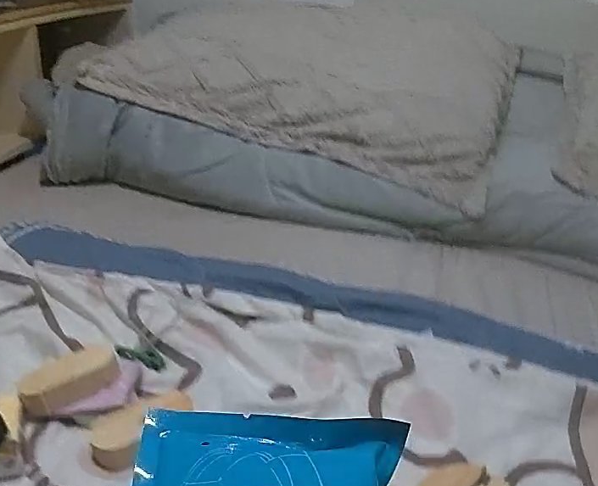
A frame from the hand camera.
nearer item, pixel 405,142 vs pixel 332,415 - Pixel 332,415
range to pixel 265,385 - 425 millimetres
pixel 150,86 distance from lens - 815 millimetres
